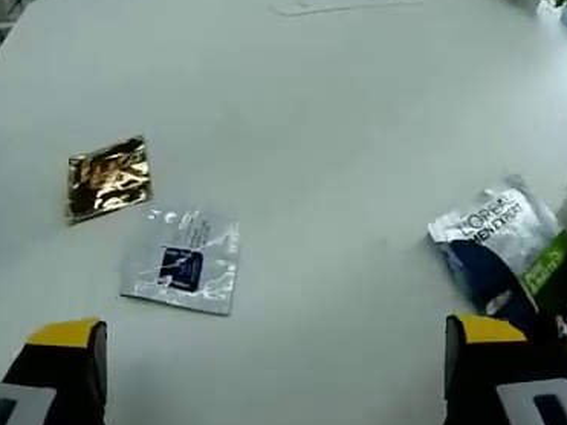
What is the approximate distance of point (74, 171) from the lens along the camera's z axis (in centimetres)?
20.4

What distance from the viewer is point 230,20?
1.156 feet

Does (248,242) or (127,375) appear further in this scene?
(248,242)

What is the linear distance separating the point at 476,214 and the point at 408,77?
16.7cm

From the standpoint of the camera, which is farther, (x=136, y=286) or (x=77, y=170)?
(x=77, y=170)

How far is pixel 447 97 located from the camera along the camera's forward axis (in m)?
0.272

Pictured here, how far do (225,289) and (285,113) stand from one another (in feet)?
0.477

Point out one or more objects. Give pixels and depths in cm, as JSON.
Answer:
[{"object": "green pouch", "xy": [524, 274], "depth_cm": 16.4}, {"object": "dark label", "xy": [182, 260], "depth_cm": 17.2}, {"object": "tabletop", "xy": [356, 113], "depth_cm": 24.8}]

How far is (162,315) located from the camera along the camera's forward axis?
0.507ft

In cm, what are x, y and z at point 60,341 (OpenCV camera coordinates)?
(-6.6, 4.2, 7.5)

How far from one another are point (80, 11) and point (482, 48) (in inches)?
26.63

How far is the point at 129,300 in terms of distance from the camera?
0.157 meters

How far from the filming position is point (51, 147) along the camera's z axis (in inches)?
8.57

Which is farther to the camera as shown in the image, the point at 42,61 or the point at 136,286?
the point at 42,61

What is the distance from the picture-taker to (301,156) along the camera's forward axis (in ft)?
0.720

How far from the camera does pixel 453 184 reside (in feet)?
0.689

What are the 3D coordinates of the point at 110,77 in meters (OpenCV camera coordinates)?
(-0.178, -0.135, 0.276)

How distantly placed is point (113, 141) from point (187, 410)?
0.197 m
